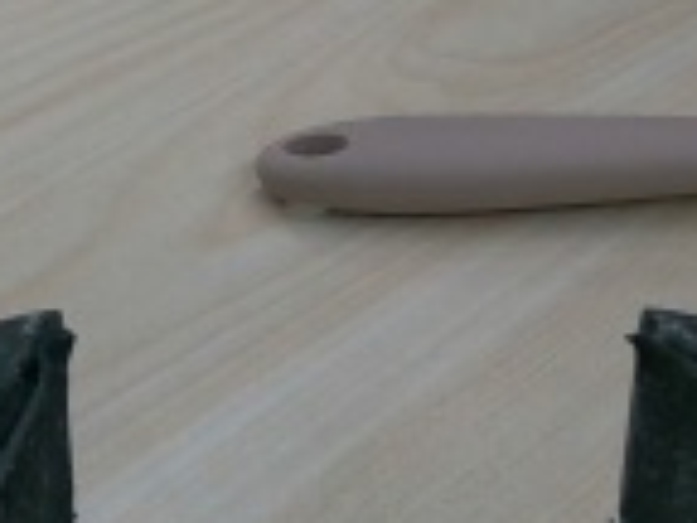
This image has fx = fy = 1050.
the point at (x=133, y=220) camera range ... 21.0 cm
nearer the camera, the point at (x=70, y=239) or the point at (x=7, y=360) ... the point at (x=7, y=360)
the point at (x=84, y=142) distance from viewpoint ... 22.2 cm
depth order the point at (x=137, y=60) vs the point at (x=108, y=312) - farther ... the point at (x=137, y=60)
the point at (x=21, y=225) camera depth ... 20.3 cm
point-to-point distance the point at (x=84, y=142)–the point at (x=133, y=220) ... 2.4 cm
